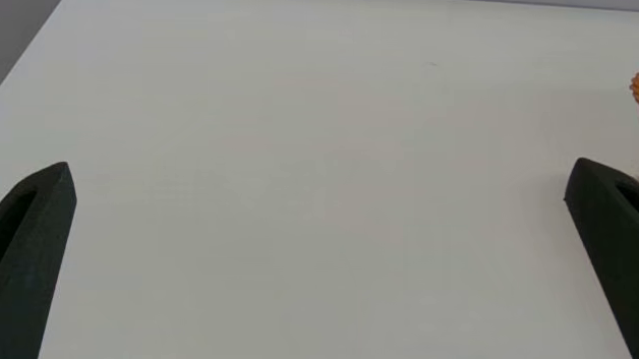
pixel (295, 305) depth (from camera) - 37.9 centimetres.
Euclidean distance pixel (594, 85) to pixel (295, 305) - 39.7 centimetres.
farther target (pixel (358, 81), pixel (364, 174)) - Pixel (358, 81).
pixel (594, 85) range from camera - 62.5 centimetres.
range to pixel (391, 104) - 56.1 centimetres.
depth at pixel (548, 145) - 53.7 centimetres.
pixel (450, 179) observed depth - 48.9 centimetres.
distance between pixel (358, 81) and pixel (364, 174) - 13.0 centimetres.
